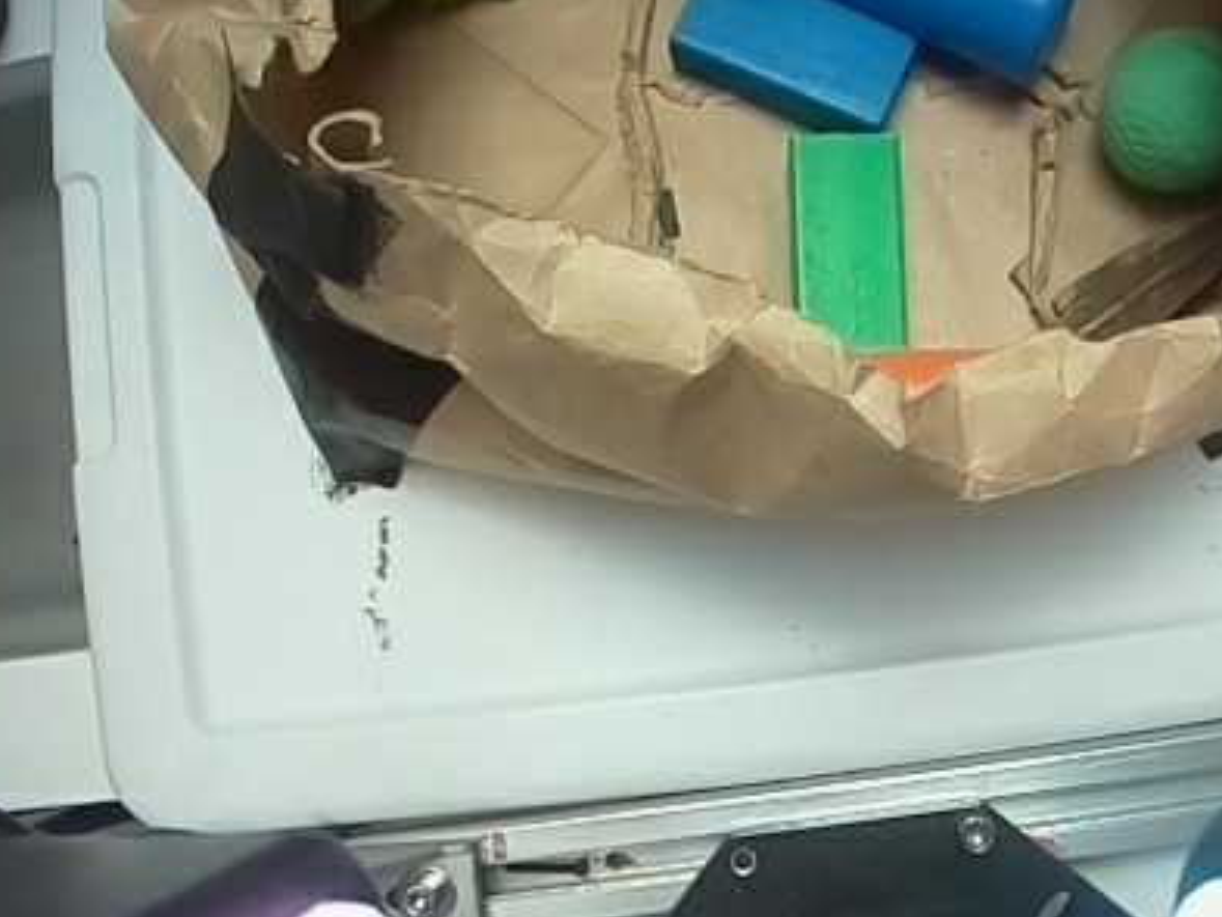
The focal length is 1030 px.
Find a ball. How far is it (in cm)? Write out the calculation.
Position in the image: (1176, 107)
Opposite edges: (1172, 26), (1172, 197)
Size in the image = 197 − 26 = 171 px
Physical size ≈ 4.3 cm
Distance = focal length × physical size / size in the image = 1030 × 4.3 / 171 = 25.9 cm
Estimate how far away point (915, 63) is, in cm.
28.6
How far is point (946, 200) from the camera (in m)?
0.284
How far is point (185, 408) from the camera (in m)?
0.280
